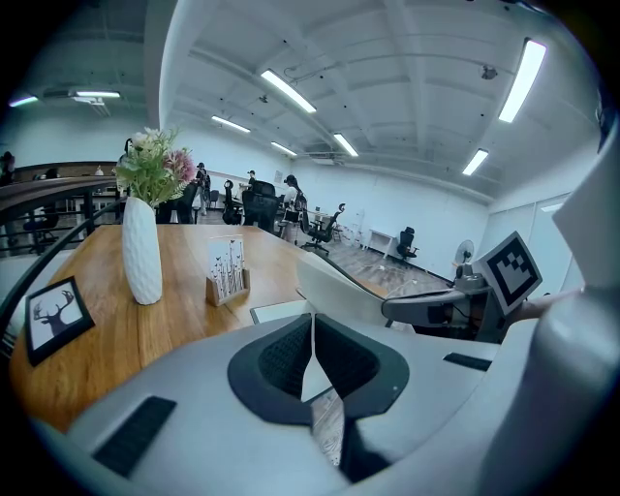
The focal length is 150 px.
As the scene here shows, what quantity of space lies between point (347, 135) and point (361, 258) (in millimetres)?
3877

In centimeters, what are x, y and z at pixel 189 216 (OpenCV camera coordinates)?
(-157.5, -37.6, 158.3)

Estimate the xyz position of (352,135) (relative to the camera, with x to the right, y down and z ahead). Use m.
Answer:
(1.331, -3.479, 3.893)

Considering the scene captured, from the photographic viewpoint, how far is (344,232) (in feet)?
17.213

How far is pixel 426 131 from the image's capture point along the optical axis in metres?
2.477

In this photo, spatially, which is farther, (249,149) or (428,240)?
(249,149)

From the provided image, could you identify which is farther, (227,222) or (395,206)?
(395,206)

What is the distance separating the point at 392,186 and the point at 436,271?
10.252 feet

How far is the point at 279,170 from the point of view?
5.931 m

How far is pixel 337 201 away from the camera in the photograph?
5.439 m

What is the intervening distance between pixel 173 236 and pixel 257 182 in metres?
1.366

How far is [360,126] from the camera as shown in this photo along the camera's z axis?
129.95 inches

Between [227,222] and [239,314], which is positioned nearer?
[239,314]

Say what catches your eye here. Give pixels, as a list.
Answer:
- raised cover [340,291]

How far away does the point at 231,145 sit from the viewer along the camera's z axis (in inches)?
165.65

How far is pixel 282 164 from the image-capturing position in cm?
590.9

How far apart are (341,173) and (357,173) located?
0.643m

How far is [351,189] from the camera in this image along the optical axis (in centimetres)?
517.6
